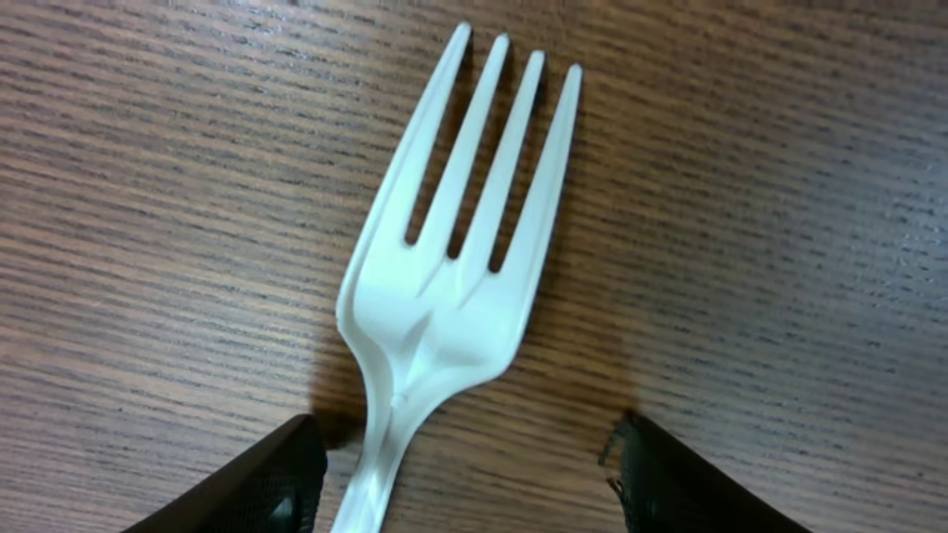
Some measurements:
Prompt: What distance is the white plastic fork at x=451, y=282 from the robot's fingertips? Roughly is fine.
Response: ~3cm

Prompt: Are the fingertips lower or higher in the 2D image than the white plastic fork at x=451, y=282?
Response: lower

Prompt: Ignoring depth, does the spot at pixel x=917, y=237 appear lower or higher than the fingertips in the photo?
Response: higher

